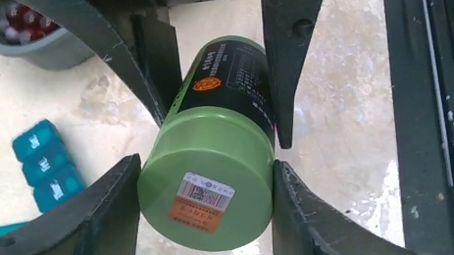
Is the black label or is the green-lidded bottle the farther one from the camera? the black label
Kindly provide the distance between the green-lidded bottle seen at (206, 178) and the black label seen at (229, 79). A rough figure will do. 5 cm
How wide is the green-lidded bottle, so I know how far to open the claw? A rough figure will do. 4 cm
